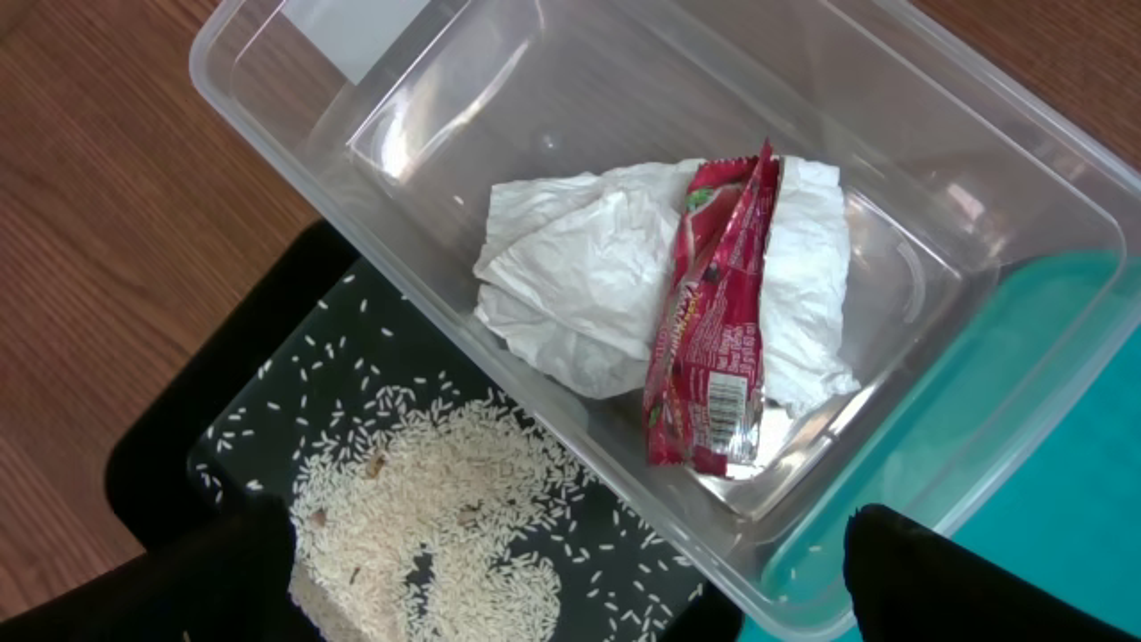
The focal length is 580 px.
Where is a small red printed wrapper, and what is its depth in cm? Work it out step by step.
Pixel: (715, 321)
Edges: (697, 472), (721, 161)
Size in pixels = √((721 - 697)² + (472 - 161)²) = 312 px
True size ≈ 13.0 cm
Distance = focal length · true size / size in pixels = 580 · 13.0 / 312 = 24.2 cm
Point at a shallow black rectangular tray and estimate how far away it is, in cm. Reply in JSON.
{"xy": [213, 393], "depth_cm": 30.2}
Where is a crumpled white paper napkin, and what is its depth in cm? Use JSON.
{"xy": [571, 268], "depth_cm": 23.8}
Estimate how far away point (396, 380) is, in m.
0.307
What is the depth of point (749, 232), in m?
0.230
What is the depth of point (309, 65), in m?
0.266
